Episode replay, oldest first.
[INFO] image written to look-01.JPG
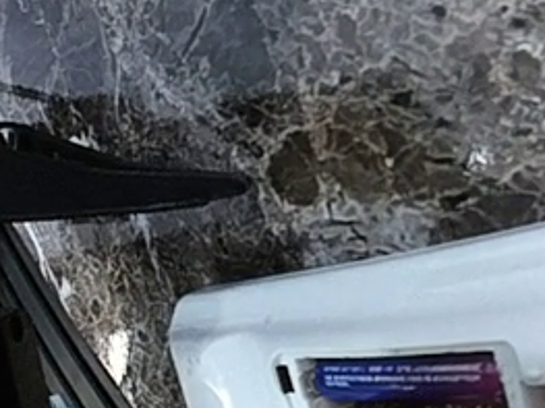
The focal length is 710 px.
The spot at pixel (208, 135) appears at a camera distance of 6.9 inches.
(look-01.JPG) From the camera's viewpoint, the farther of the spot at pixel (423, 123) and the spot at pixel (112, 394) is the spot at pixel (112, 394).
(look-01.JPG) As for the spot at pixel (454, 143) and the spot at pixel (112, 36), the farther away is the spot at pixel (112, 36).
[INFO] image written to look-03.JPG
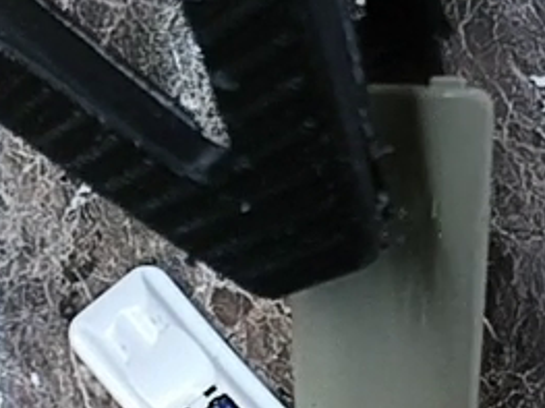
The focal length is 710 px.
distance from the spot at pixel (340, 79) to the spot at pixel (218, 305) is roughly 9.8 inches
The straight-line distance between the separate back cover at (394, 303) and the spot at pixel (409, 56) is 1.2 inches.
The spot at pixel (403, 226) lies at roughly 3.1 inches from the camera.
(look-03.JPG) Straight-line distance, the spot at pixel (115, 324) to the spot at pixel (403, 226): 8.3 inches.
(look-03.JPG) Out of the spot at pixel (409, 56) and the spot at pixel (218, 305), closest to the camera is the spot at pixel (409, 56).
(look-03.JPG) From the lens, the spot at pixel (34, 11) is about 2.5 inches away.
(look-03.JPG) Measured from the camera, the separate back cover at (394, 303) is 3.3 inches away.
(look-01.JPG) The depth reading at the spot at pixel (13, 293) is 14.2 inches.
